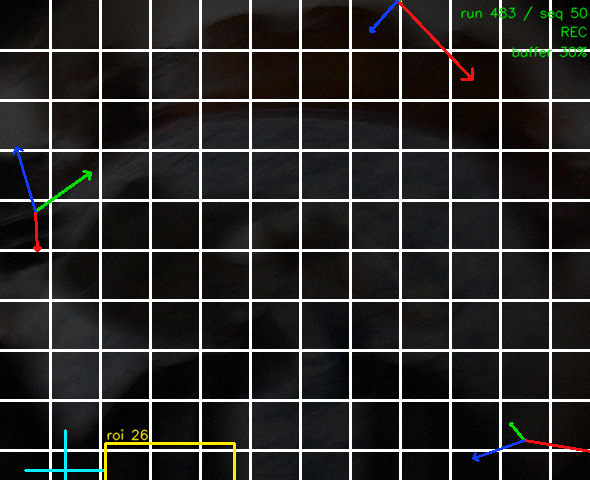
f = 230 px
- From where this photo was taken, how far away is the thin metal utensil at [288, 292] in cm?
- 19.5 cm
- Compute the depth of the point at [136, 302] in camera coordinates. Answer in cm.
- 20.2 cm
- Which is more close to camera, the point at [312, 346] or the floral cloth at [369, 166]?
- The point at [312, 346]
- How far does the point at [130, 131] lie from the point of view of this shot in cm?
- 134.1 cm
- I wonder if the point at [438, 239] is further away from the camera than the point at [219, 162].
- No
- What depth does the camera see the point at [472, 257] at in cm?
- 20.4 cm
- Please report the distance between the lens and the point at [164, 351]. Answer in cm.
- 16.6 cm
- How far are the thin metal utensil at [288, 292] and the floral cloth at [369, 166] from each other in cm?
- 25.6 cm
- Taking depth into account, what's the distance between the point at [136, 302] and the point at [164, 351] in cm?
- 7.5 cm
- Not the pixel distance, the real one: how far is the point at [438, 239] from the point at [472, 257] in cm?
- 4.9 cm
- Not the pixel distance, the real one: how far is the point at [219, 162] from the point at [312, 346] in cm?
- 36.7 cm
